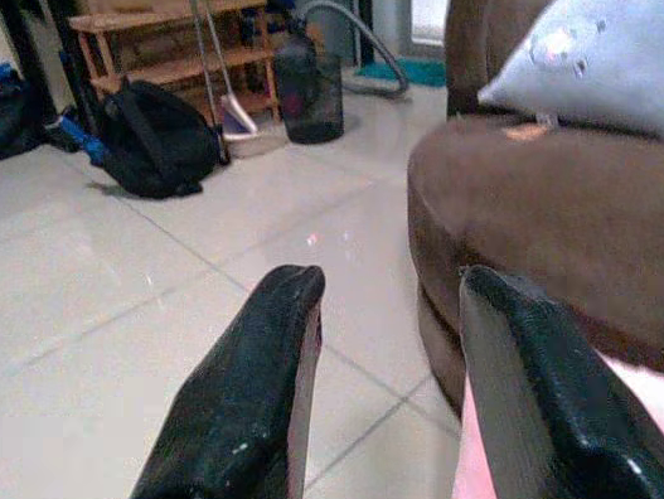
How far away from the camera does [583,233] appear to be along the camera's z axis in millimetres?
470

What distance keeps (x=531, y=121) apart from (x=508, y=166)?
0.432ft

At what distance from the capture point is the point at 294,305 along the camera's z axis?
79 mm

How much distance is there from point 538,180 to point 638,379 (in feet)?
0.742

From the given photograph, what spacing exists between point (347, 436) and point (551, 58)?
1.908 ft

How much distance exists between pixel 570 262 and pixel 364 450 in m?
0.428

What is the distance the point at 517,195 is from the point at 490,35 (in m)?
0.306

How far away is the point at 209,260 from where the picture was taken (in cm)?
118.1

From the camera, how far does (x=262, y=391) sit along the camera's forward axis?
6.2 centimetres

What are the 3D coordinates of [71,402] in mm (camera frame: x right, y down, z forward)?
(-424, 249, 858)

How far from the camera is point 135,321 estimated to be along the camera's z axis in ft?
3.340

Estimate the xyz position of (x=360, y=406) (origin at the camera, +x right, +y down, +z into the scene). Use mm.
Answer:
(46, 244, 805)

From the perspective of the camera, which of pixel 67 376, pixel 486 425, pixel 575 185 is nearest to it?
pixel 486 425

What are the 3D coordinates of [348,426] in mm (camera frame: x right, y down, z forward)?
(26, 266, 780)

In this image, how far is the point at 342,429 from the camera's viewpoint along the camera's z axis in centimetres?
77.7

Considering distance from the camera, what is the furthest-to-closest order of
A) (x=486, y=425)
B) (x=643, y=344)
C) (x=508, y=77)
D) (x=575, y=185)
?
(x=508, y=77), (x=575, y=185), (x=643, y=344), (x=486, y=425)

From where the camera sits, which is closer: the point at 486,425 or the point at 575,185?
the point at 486,425

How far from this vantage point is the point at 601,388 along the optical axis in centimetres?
6.1

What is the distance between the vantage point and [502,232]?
0.513 m

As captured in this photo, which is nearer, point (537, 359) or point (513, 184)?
point (537, 359)

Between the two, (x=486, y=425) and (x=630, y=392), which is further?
(x=486, y=425)

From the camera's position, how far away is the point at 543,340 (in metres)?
0.069

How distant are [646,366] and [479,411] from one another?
0.398 meters
